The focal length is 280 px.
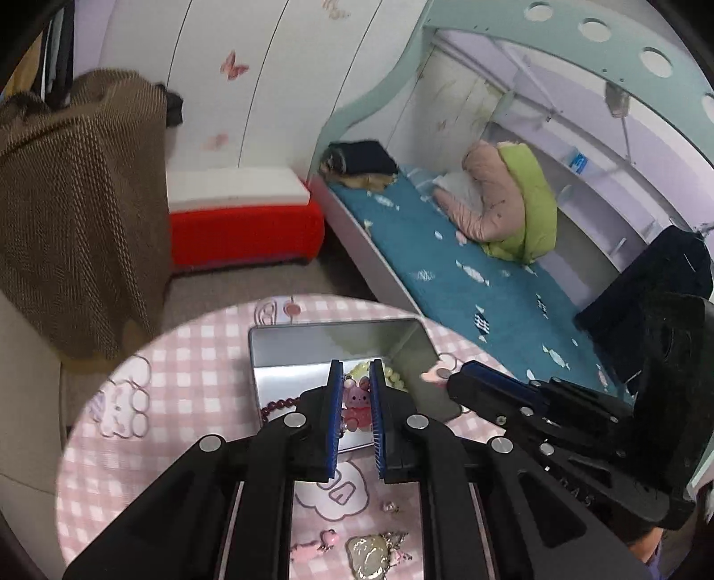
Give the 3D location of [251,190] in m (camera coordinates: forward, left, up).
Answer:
(1.023, 0.444, 0.446)

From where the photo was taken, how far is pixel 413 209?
1.29 meters

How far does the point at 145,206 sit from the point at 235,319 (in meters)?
0.61

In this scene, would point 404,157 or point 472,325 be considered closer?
point 472,325

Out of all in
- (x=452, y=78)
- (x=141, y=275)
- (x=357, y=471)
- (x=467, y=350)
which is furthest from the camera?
(x=452, y=78)

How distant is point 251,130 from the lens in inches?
40.85

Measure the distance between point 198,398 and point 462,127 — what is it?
78.02 inches

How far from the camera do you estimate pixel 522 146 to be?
1.14 meters

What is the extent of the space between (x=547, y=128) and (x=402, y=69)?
101.1cm

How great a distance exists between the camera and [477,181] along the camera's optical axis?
1266 mm

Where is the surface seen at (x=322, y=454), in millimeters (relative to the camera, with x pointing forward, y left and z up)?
(72, 10, -46)

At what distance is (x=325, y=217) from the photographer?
4.253ft

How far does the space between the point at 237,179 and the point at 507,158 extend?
1317 mm

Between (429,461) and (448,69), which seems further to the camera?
(448,69)

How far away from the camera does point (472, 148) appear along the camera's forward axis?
1.26 meters

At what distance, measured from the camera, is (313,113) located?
1108 mm

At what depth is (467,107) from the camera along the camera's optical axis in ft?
4.52

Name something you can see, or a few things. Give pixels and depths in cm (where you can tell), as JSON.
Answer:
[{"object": "open grey metal tin", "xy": [286, 353], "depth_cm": 21.8}, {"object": "pink bunny charm", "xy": [356, 404], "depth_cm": 11.9}, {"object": "pink checked cloth", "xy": [179, 384], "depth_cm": 19.1}, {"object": "dark red bead bracelet", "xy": [279, 404]}, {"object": "pale pendant", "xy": [371, 553]}, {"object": "pale yellow bead bracelet", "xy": [393, 375]}]
